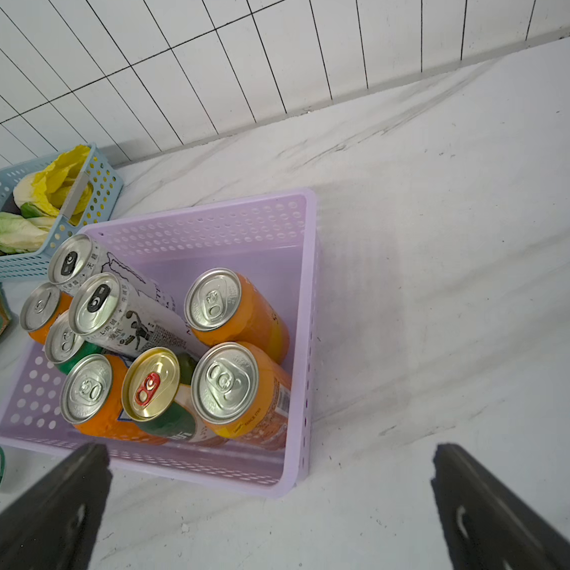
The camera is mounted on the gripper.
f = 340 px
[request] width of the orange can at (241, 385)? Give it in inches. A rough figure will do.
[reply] Somewhere near 3 inches.
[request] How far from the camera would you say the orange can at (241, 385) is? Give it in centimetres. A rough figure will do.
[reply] 24 centimetres or so.
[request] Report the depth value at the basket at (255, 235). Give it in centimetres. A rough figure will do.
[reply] Somewhere near 42 centimetres.
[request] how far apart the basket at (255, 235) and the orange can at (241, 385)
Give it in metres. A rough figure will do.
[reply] Estimated: 0.21 metres.
